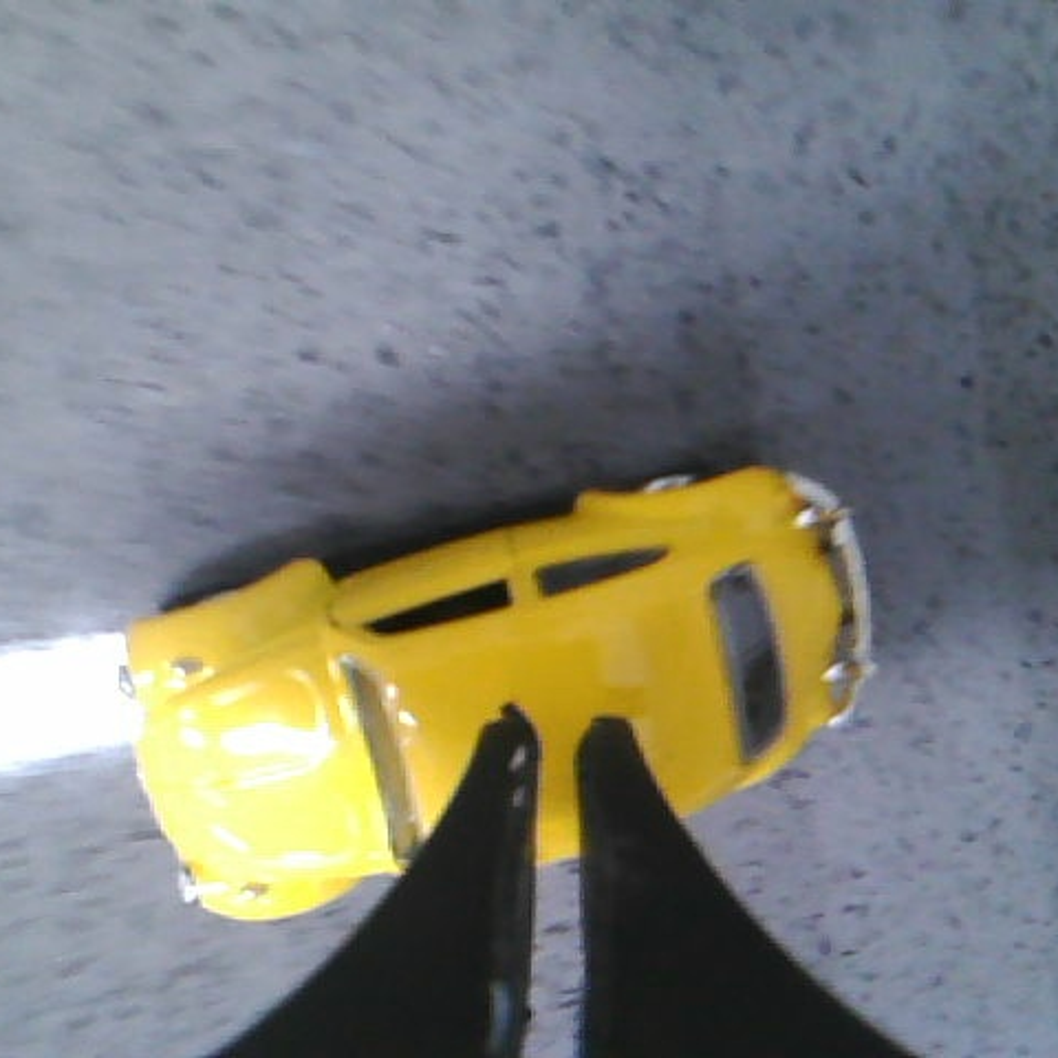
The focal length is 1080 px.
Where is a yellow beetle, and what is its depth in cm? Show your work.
Pixel: (314, 706)
Endpoints: (140, 777), (867, 605)
Apparent span = √((867 − 140)² + (777 − 605)²) = 747 px
True span ≈ 10.1 cm
Depth = focal length × true span ÷ apparent span = 1080 × 10.1 ÷ 747 = 14.6 cm
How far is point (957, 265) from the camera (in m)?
0.172
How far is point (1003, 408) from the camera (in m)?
0.176
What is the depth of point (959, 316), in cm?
17.3
